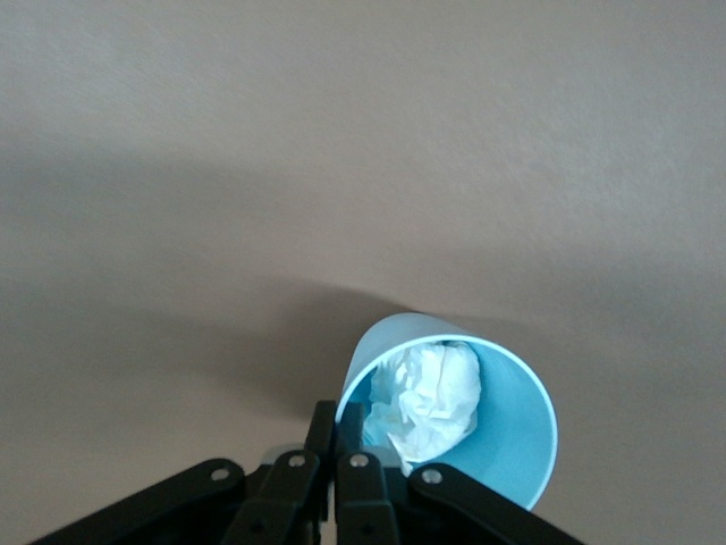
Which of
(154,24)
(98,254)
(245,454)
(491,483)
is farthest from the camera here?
(245,454)

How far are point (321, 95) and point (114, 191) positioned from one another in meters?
0.106

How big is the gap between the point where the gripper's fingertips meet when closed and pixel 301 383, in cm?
6.8

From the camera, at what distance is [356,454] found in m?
0.121

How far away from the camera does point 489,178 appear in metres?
0.206

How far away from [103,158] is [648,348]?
0.931 ft

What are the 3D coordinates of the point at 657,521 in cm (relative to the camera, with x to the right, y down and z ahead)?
(16.8, 14.1, 25.2)

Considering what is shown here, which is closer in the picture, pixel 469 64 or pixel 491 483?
pixel 491 483

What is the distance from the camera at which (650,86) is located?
19.7cm

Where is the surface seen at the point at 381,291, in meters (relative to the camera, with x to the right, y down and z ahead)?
(0.007, 0.007, 0.217)

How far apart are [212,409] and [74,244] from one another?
0.348 feet

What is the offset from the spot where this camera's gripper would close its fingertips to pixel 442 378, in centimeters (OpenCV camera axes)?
(4.2, -2.0, 2.1)

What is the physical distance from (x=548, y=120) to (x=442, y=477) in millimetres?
165

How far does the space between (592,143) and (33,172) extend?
0.259 meters

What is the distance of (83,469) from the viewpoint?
23.8cm

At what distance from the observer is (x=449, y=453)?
0.190 m

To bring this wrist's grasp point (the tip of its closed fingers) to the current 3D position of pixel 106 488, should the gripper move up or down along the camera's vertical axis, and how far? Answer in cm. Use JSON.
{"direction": "down", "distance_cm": 5.5}

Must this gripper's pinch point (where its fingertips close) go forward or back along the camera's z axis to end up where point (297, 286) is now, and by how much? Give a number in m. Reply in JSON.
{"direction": "forward", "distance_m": 0.052}

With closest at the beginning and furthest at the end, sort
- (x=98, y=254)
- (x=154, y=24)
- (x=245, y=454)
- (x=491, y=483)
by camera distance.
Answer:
(x=491, y=483), (x=154, y=24), (x=98, y=254), (x=245, y=454)

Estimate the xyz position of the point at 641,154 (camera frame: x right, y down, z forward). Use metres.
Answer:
(0.129, -0.057, 0.204)

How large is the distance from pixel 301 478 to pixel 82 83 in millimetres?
194

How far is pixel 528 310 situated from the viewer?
0.221 m

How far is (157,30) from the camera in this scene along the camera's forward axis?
188 millimetres

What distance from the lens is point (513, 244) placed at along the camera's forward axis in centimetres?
21.3

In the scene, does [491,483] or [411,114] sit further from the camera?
[411,114]

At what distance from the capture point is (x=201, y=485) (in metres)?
0.105

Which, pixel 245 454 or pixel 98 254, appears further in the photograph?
pixel 245 454
